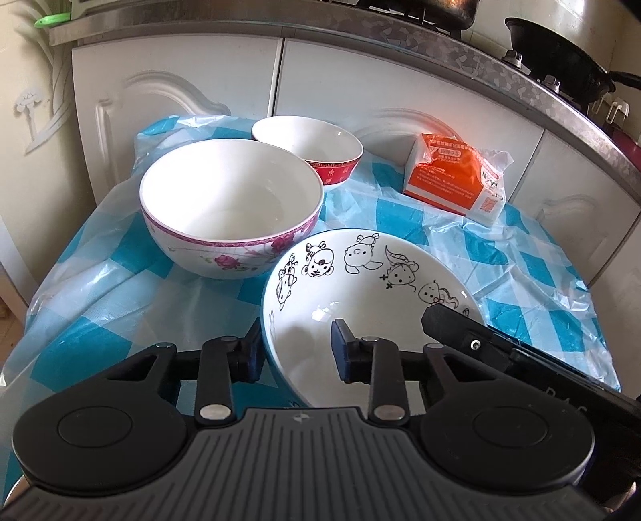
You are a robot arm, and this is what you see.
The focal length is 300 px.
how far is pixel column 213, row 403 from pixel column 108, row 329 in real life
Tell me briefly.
Close to 12.3 cm.
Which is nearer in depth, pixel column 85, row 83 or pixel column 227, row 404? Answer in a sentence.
That's pixel column 227, row 404.
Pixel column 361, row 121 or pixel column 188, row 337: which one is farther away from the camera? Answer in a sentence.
Pixel column 361, row 121 sits farther back.
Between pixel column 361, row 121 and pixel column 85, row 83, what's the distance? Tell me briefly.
Roughly 46.0 cm.
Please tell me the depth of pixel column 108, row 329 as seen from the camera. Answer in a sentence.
The camera is 14.1 cm from pixel column 108, row 329.
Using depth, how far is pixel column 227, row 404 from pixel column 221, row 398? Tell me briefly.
Just about 0.3 cm.
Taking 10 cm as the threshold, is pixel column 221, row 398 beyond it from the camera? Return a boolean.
false
